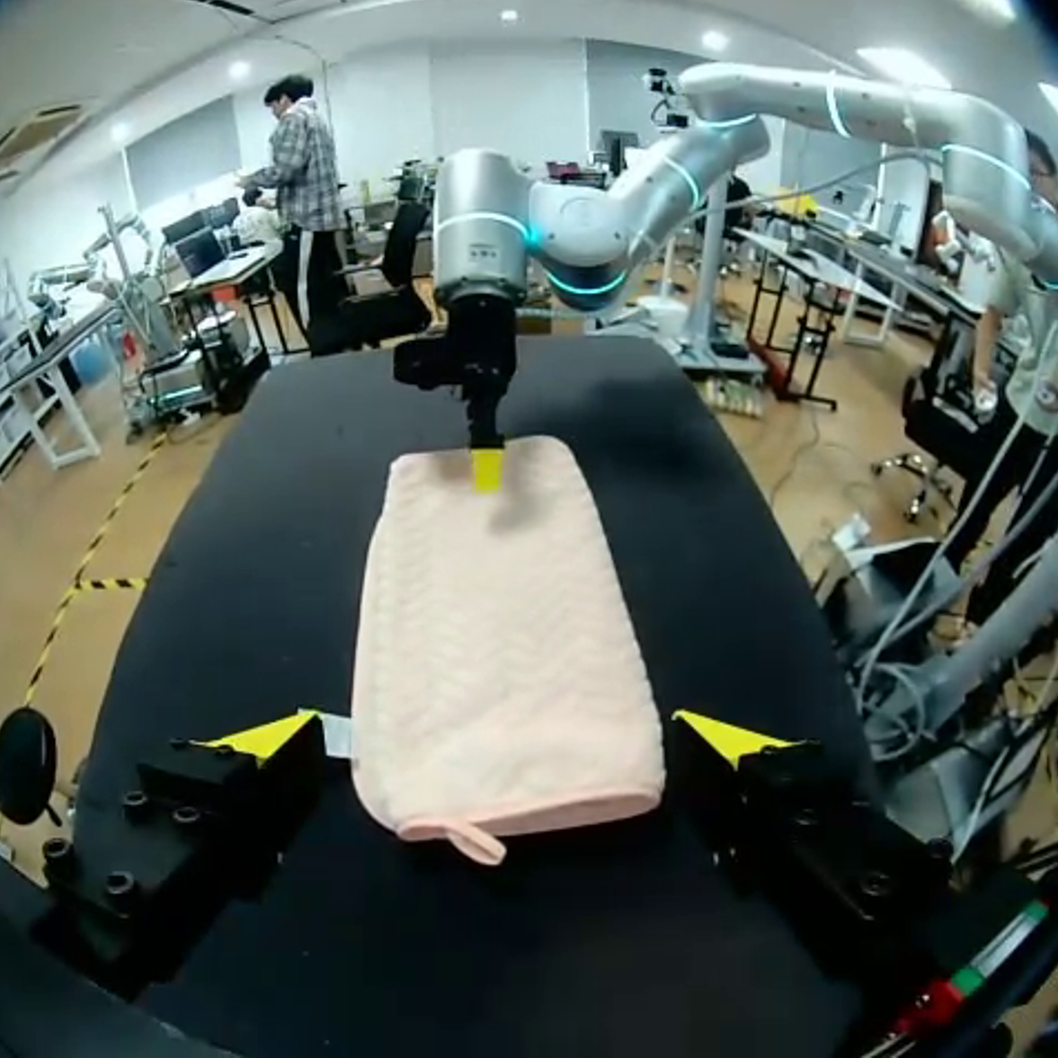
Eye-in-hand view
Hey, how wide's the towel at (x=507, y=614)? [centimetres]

20.3 cm

